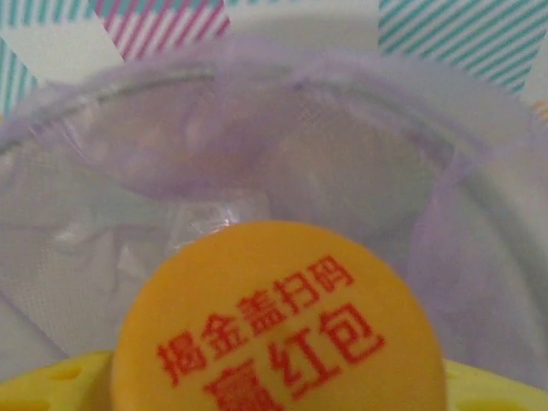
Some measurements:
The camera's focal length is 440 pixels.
<question>Where along the depth axis is the orange-capped bottle located at <277, 369>, counting from the camera? (in inches)</question>
<answer>Approximately 2.1 inches.</answer>
<question>How far is point <415, 54> from where the picture was taken? (in inches)</question>
<answer>It's roughly 10.5 inches from the lens.</answer>
<question>The orange-capped bottle located at <277, 369> from point <271, 288>, distance? (in inches)</question>
<answer>approx 0.4 inches</answer>
<question>Point <161, 298> from point <415, 54>, distance? (in inches)</question>
<answer>Approximately 10.0 inches.</answer>
<question>i need the depth for point <73, 247>
(in inches)</question>
<answer>9.3 inches, roughly.</answer>
<question>From this vantage point, how far off is point <161, 298>? (in inches)</question>
<answer>I'd say 2.4 inches.</answer>
<question>So how far away from us is point <164, 225> in this picture? (in inches)</question>
<answer>Looks like 10.1 inches.</answer>
<question>Say the depth of point <370, 268>. (in inches)</question>
<answer>2.5 inches, roughly.</answer>
